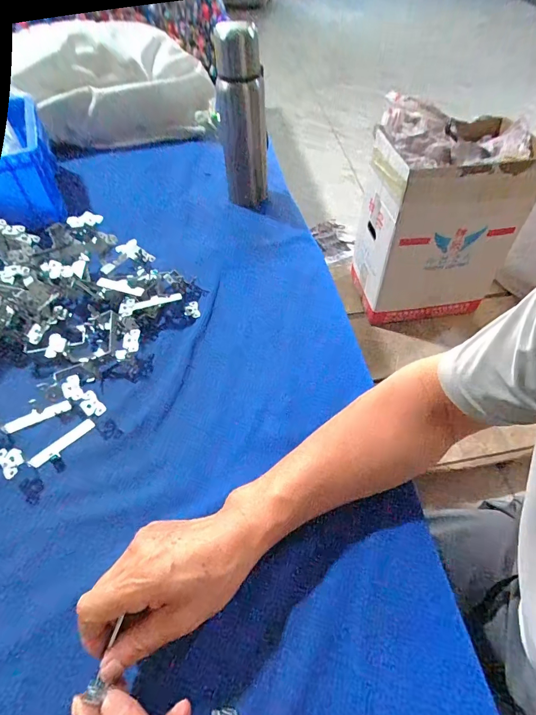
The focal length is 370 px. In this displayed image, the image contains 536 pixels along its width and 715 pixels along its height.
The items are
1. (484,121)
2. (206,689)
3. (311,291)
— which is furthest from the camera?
(484,121)

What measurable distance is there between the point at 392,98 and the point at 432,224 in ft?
1.221

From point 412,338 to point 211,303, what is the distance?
37.64 inches

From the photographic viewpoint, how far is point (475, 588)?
0.405 metres

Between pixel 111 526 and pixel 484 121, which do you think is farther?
pixel 484 121

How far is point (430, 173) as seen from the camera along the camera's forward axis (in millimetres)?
886

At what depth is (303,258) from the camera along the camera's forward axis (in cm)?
57.5

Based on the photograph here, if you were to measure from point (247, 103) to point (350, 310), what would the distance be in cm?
86.8

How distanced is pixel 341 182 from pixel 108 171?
172.1 centimetres

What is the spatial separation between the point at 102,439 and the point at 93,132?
0.725 metres

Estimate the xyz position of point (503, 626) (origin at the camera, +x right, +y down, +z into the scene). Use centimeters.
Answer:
(24.1, 27.4, 38.2)

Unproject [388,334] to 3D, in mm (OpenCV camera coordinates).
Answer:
(419, -80, 1300)

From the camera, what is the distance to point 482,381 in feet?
0.969

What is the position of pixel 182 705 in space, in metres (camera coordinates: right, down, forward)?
(-0.058, 0.237, 0.254)

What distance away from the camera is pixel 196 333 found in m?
0.506

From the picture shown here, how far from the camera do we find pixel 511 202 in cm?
99.3

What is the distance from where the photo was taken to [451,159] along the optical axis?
3.584ft

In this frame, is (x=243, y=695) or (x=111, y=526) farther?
(x=111, y=526)

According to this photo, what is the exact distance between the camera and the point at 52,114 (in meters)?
0.791

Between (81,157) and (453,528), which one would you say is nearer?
(453,528)

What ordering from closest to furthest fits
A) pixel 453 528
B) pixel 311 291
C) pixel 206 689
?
pixel 206 689, pixel 453 528, pixel 311 291

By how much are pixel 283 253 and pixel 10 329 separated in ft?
1.283

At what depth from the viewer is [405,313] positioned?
129.5cm
